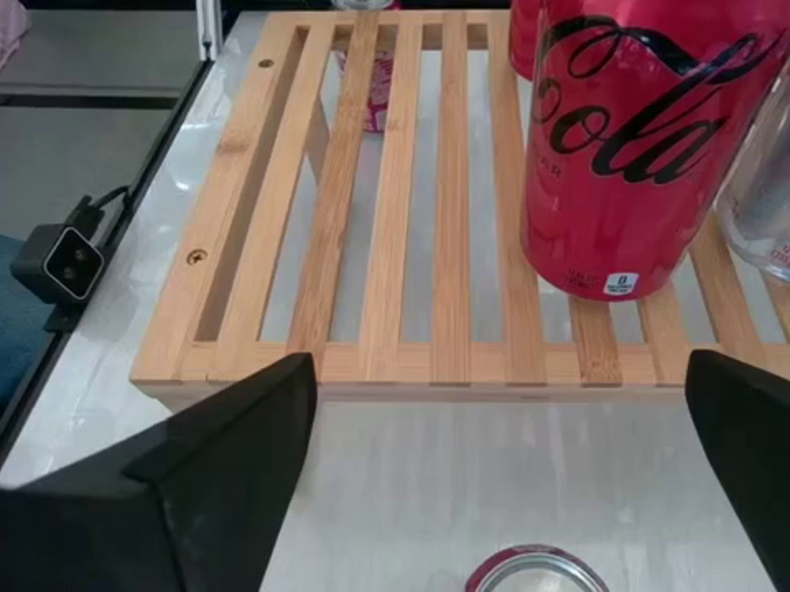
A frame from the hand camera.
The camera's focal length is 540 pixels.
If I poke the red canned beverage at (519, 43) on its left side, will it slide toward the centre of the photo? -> No
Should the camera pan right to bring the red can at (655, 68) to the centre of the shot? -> Yes
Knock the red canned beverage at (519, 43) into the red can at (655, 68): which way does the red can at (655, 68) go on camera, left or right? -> Right
